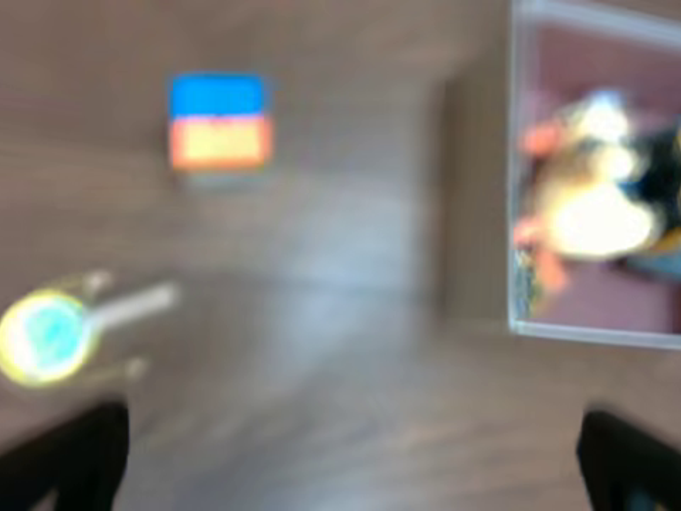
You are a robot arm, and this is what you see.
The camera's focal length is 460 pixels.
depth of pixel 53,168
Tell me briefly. 29.9 cm, roughly.
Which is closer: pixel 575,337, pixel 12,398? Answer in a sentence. Pixel 12,398 is the nearer one.
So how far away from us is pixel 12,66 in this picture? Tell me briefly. Approximately 30.6 cm.
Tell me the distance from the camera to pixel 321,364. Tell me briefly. Around 30.6 cm.
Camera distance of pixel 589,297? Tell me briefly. Somewhere near 34.3 cm.
